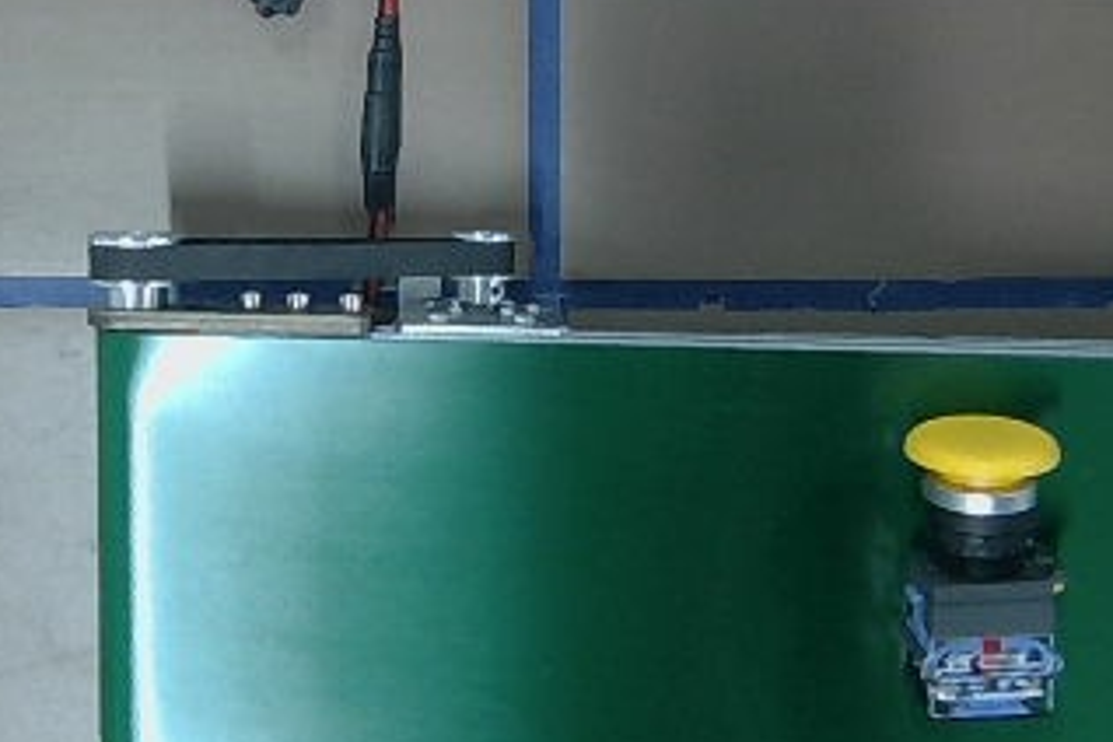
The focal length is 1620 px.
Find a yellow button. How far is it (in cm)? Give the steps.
Location: (978, 453)
Endpoints: (904, 451), (1058, 451)
Span in pixels = 1058 - 904 = 154 px
True span ≈ 4.0 cm
Depth = focal length · true span / span in pixels = 1620 · 4.0 / 154 = 42.1 cm
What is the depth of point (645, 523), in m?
0.459
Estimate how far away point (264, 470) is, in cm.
46.4
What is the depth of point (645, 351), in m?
0.453
